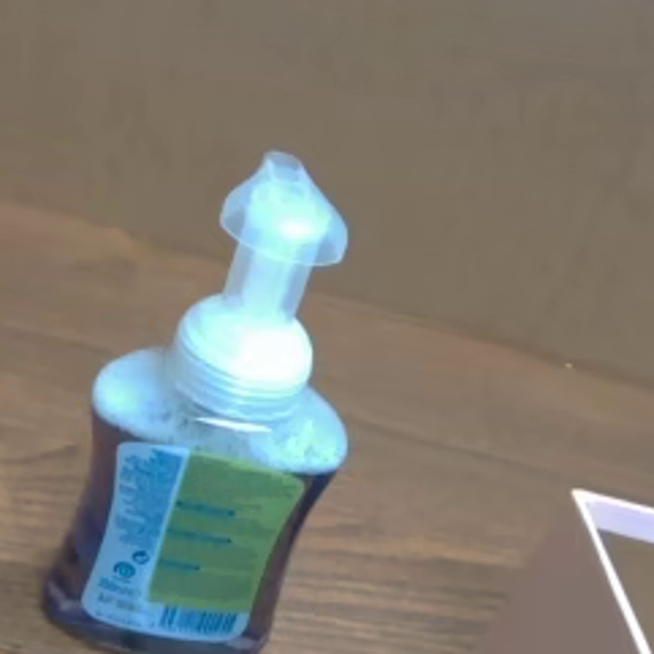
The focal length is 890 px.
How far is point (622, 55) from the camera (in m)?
0.526
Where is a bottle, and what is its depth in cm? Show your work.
Location: (215, 427)
Endpoints: (109, 364), (341, 463)
Size in the image = sqrt((341 - 109)^2 + (463 - 364)^2) = 252 px
Physical size ≈ 7.7 cm
Depth = focal length * physical size / size in the image = 890 * 7.7 / 252 = 27.2 cm
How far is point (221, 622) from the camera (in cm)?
30.1
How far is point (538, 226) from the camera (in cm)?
58.6
